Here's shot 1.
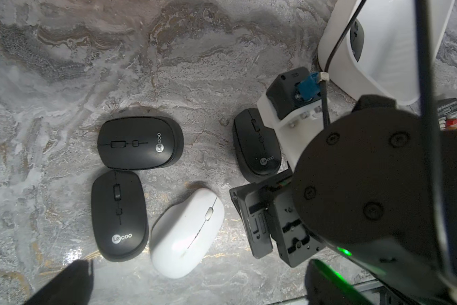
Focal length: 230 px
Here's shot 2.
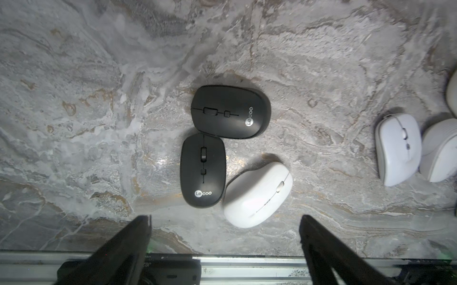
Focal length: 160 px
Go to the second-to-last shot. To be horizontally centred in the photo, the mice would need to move right.
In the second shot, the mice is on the right.
